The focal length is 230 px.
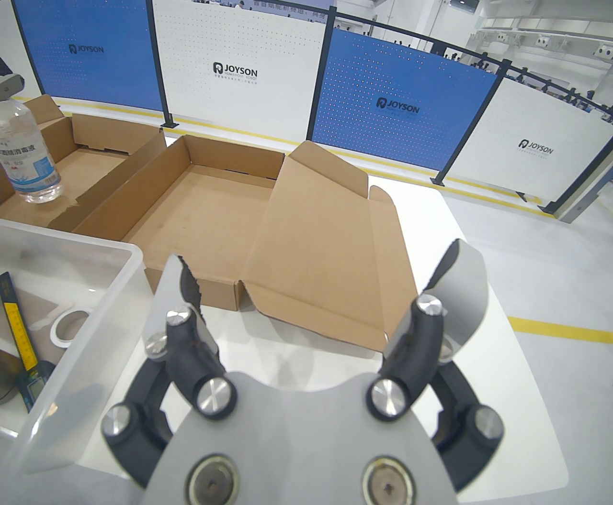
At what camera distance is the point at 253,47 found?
1.86m

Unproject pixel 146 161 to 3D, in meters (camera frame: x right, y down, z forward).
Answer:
(-0.304, -0.157, 0.424)

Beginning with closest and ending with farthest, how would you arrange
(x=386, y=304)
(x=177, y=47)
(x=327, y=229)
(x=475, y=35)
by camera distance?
1. (x=386, y=304)
2. (x=327, y=229)
3. (x=177, y=47)
4. (x=475, y=35)

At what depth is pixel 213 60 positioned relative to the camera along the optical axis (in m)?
1.95

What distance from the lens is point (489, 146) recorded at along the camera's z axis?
2.12m

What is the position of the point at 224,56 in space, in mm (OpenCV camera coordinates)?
(-710, -1651, 1925)

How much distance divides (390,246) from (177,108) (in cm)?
276.5

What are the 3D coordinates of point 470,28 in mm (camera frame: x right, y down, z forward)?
(1936, -2521, 2425)

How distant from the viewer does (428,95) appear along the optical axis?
192.1 cm

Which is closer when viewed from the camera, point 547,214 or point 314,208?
point 314,208

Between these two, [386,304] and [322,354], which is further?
[386,304]

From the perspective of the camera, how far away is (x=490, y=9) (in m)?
2.40

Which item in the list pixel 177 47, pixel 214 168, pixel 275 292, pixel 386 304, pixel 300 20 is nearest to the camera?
pixel 275 292

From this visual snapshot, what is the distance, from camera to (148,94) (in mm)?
2196

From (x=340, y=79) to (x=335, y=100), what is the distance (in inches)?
6.52

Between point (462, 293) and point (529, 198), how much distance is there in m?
3.50

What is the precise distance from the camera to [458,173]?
2.37 m

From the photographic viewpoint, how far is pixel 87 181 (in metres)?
0.41

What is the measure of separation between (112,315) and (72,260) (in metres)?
0.12

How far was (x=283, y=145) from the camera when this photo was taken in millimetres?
2363

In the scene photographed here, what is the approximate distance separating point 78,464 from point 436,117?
2701 millimetres

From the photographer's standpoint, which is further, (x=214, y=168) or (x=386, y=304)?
(x=214, y=168)

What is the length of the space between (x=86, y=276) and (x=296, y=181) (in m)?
0.33
